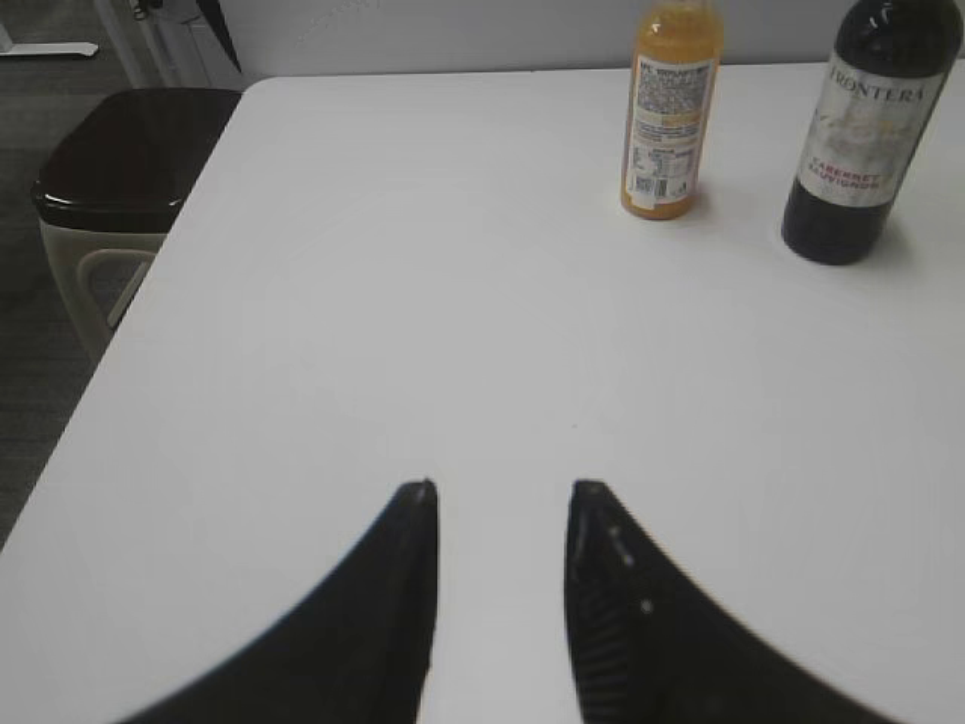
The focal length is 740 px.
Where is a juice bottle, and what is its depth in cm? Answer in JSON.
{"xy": [671, 110], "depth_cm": 40.6}
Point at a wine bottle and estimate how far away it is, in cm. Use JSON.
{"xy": [867, 127], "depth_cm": 36.9}
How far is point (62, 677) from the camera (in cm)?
29.5
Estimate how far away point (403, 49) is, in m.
0.588
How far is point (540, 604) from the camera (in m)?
0.306
